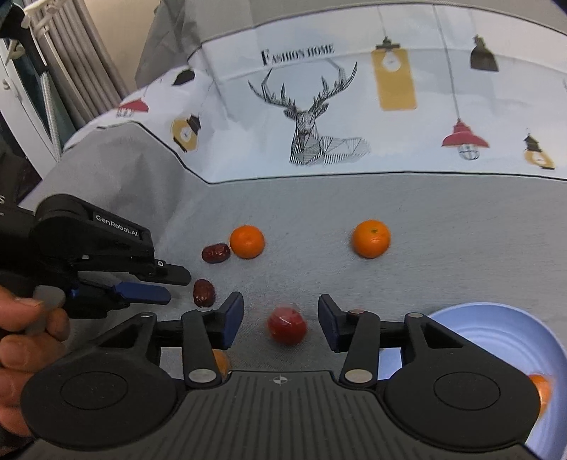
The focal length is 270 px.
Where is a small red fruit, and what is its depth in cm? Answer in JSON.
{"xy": [287, 325], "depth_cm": 20.9}
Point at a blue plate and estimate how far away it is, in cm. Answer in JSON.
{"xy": [496, 325], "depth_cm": 15.2}
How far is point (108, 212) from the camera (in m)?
0.145
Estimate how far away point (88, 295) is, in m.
0.176
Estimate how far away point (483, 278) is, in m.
0.197
